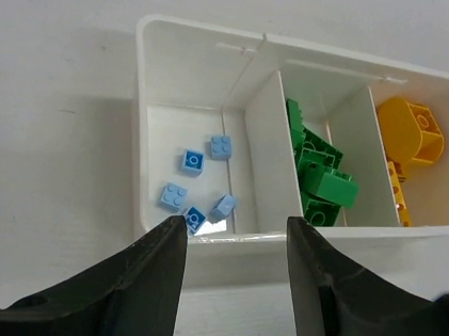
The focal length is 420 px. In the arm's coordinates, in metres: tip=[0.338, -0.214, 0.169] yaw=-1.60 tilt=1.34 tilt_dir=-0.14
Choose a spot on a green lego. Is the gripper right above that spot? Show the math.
Green lego: pixel (323, 181)
Going straight down, the gripper lands at: (150, 293)
Offset right in the image ≈ 0.104 m
Offset up in the image ≈ 0.077 m
Image right, in the arm's axes = (cos(yaw), sin(yaw)) = (cos(-1.60), sin(-1.60)) = (-0.029, -1.000)
Image up, in the arm's axes = (-sin(yaw), cos(yaw)) = (1.000, -0.029)
Move = offset right * image right + offset up * image up = 0.104 * (-0.029, -1.000) + 0.077 * (1.000, -0.029) = (0.074, -0.106) m
Target = tip + move = (0.338, -0.214) + (0.074, -0.106) = (0.412, -0.320) m
Length of the move = sqrt(0.074^2 + (-0.106)^2) = 0.129 m
Lined up (within 0.02 m)? 0.129 >= 0.02, so no
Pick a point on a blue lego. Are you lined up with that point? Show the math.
Blue lego: pixel (174, 194)
Going straight down, the gripper lands at: (150, 293)
Offset right in the image ≈ 0.008 m
Offset up in the image ≈ 0.071 m
Image right, in the arm's axes = (cos(yaw), sin(yaw)) = (cos(-1.60), sin(-1.60)) = (-0.029, -1.000)
Image up, in the arm's axes = (-sin(yaw), cos(yaw)) = (1.000, -0.029)
Move = offset right * image right + offset up * image up = 0.008 * (-0.029, -1.000) + 0.071 * (1.000, -0.029) = (0.071, -0.010) m
Target = tip + move = (0.338, -0.214) + (0.071, -0.010) = (0.409, -0.224) m
Length of the move = sqrt(0.071^2 + (-0.010)^2) = 0.072 m
Lined up (within 0.02 m)? 0.072 >= 0.02, so no
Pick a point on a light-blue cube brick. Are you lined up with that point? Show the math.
Light-blue cube brick: pixel (226, 205)
Going straight down, the gripper lands at: (150, 293)
Offset right in the image ≈ 0.048 m
Offset up in the image ≈ 0.067 m
Image right, in the arm's axes = (cos(yaw), sin(yaw)) = (cos(-1.60), sin(-1.60)) = (-0.029, -1.000)
Image up, in the arm's axes = (-sin(yaw), cos(yaw)) = (1.000, -0.029)
Move = offset right * image right + offset up * image up = 0.048 * (-0.029, -1.000) + 0.067 * (1.000, -0.029) = (0.066, -0.050) m
Target = tip + move = (0.338, -0.214) + (0.066, -0.050) = (0.404, -0.264) m
Length of the move = sqrt(0.066^2 + (-0.050)^2) = 0.083 m
Lined up (within 0.02 m)? 0.083 >= 0.02, so no
